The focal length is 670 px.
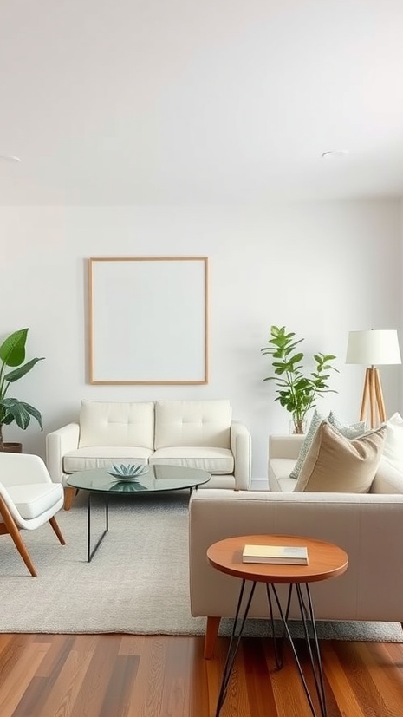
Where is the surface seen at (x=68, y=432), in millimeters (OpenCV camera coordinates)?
(-1057, 584, 5288)

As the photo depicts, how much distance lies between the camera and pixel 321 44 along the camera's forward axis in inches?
116

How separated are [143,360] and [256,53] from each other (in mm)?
3372

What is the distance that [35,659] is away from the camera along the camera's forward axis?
2518 mm

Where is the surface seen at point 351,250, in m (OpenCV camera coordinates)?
(1.32, -0.95, 6.02)

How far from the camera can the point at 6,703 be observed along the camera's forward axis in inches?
86.1

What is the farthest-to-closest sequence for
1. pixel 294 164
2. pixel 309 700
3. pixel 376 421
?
pixel 376 421 → pixel 294 164 → pixel 309 700

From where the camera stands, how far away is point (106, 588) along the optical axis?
3.27m

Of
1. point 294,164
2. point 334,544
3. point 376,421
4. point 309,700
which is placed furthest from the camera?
point 376,421

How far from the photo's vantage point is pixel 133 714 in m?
2.13

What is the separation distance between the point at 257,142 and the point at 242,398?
2415mm

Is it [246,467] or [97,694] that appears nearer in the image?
[97,694]

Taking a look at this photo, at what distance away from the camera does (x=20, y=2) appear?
2548mm

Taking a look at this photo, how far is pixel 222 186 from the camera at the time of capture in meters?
5.41

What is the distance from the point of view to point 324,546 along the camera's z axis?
7.79ft

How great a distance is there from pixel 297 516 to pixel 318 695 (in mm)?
625

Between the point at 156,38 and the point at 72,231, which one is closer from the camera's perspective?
the point at 156,38

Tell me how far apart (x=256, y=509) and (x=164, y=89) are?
7.12 ft

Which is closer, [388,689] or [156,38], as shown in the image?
[388,689]

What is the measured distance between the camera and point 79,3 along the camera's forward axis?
2567 mm

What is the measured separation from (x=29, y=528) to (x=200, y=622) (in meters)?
1.18

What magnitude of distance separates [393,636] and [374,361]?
2.60 m

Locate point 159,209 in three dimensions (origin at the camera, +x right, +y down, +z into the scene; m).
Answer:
(-0.37, -1.32, 6.02)
